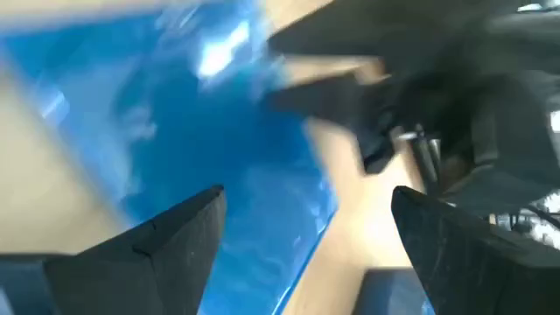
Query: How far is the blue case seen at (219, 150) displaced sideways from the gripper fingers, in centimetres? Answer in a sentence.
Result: I'd say 5 centimetres left.
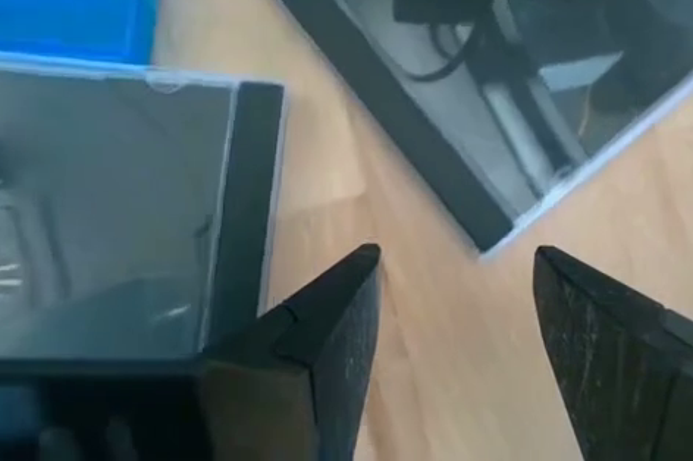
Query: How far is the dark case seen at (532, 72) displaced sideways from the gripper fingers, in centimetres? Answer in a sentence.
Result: I'd say 3 centimetres right.
